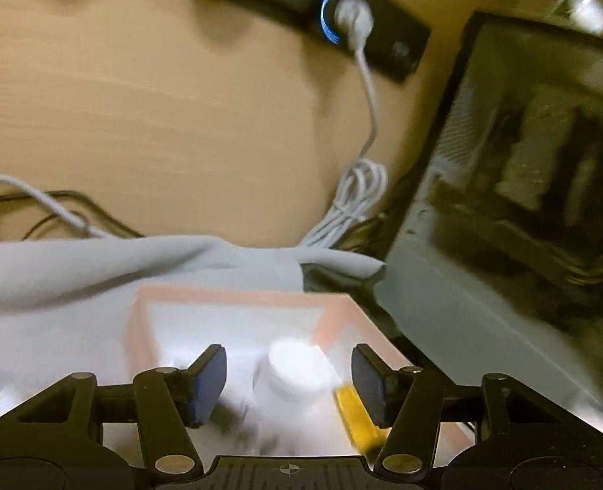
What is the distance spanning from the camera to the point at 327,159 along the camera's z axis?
0.488 m

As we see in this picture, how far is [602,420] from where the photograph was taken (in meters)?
0.229

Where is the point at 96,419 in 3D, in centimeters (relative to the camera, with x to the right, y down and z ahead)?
(-4.7, 4.0, 7.4)

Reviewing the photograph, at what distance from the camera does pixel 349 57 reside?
429mm

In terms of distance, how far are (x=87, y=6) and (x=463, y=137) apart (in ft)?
1.311

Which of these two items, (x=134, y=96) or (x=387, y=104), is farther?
(x=387, y=104)

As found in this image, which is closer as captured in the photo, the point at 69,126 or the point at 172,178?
the point at 69,126

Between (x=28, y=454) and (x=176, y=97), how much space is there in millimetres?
364

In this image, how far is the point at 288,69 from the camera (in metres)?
0.401

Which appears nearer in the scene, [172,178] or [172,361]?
[172,361]

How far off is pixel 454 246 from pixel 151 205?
1.079 feet

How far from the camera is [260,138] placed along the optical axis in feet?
1.398

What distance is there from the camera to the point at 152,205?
39.7cm

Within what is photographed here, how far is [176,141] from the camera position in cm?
37.7

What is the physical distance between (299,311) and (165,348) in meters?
0.118

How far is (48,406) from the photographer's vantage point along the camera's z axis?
0.071 meters

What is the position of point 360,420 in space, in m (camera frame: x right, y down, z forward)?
(0.044, 0.130, 0.266)

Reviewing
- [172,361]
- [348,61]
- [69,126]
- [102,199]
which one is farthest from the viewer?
[348,61]

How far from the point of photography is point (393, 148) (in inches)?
20.99

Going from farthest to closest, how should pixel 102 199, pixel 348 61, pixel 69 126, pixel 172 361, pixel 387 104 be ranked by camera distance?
pixel 387 104, pixel 348 61, pixel 102 199, pixel 69 126, pixel 172 361

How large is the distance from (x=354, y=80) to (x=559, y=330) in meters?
0.363

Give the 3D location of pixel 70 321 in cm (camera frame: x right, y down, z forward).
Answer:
(-18.8, 6.1, 27.2)
